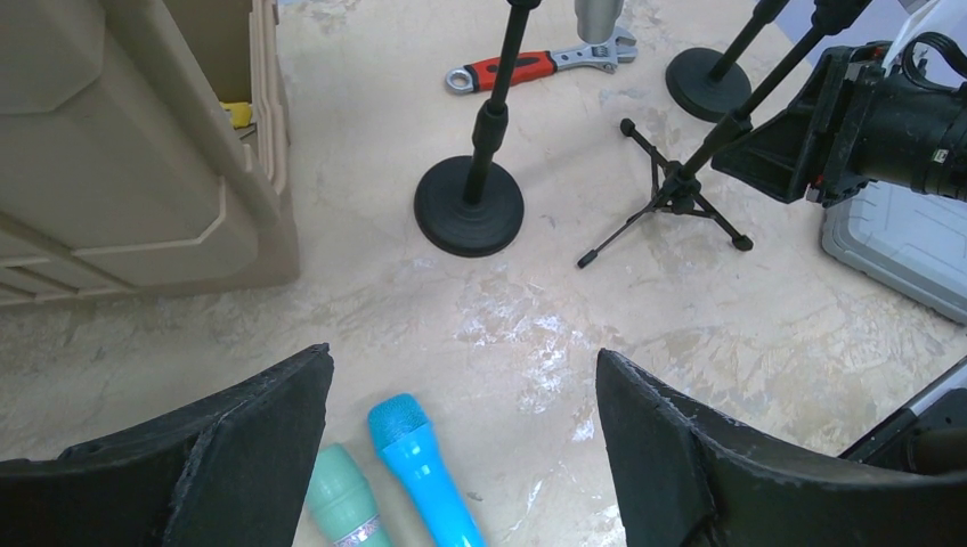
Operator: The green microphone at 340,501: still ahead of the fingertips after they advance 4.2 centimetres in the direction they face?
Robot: No.
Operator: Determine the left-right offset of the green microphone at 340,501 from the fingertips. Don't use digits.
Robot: Left: ten centimetres.
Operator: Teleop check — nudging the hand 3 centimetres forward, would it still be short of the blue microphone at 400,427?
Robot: Yes.
